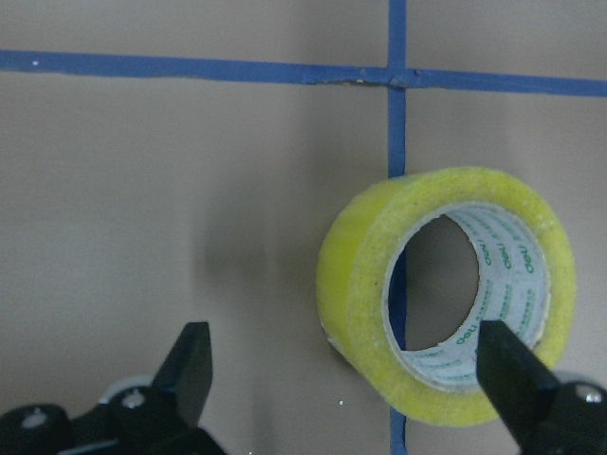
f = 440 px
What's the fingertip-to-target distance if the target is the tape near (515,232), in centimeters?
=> 9.9
